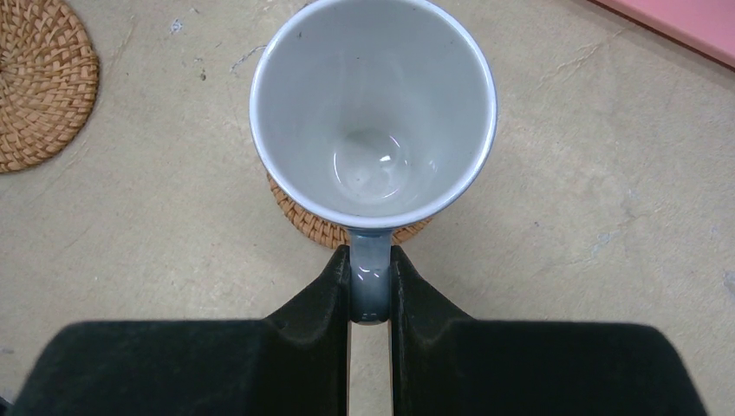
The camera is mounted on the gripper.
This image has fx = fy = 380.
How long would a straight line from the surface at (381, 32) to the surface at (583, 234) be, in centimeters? Around 15.0 centimeters, point to point.
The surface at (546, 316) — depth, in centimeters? Close to 19.7 centimeters.
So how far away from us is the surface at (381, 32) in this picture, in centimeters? About 11.6 centimeters.
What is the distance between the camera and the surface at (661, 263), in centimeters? Maybe 19.5 centimeters.
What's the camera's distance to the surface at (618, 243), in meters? That's 0.196 meters.
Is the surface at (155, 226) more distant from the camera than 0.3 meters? No.
